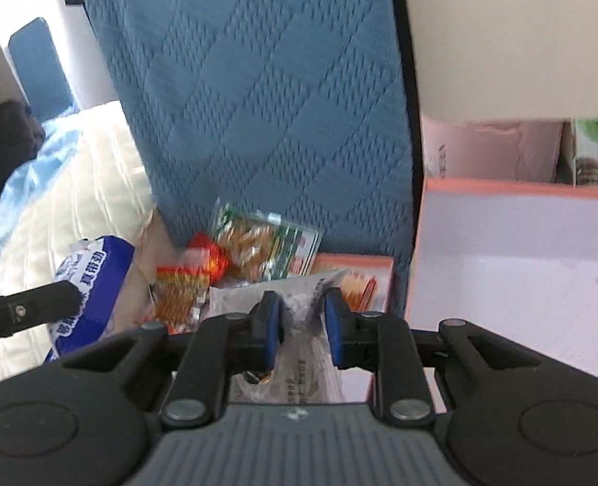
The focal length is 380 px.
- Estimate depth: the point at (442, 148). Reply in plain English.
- The point at (442, 148) has a depth from the camera of 979 mm.
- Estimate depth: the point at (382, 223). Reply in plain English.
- The point at (382, 223) has a depth from the camera of 461 mm.
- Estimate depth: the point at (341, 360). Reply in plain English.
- The point at (341, 360) has a depth from the camera of 98 mm.
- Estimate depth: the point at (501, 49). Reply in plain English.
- The point at (501, 49) has a depth from the camera of 325 mm.
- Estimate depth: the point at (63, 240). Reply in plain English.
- The point at (63, 240) has a depth from the camera of 459 mm.
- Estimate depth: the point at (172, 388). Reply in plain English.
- The point at (172, 388) has a depth from the camera of 65 mm.
